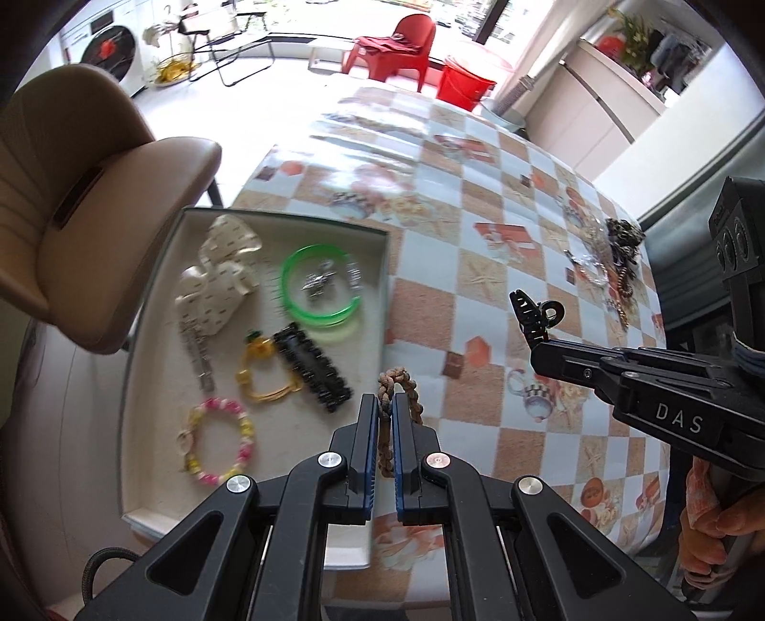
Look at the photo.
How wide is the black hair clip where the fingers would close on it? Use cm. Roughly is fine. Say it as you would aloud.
Three centimetres.
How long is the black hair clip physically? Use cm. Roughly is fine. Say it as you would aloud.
Eight centimetres.
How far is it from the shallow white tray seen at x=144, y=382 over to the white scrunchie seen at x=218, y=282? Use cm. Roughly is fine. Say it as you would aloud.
Twelve centimetres.
